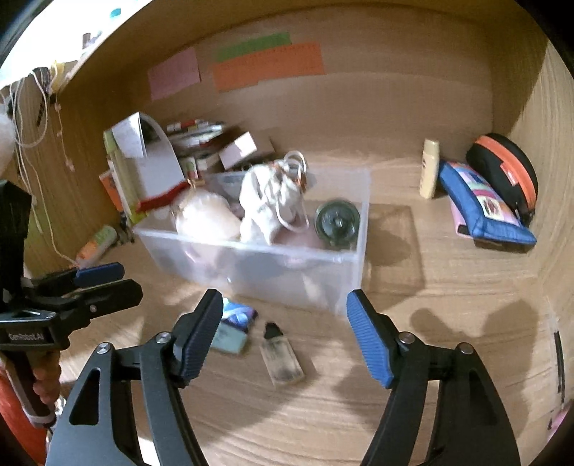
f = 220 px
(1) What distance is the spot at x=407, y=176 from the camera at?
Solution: 353 mm
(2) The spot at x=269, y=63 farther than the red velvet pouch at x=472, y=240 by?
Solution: can't see any red velvet pouch
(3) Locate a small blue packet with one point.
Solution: x=239, y=314
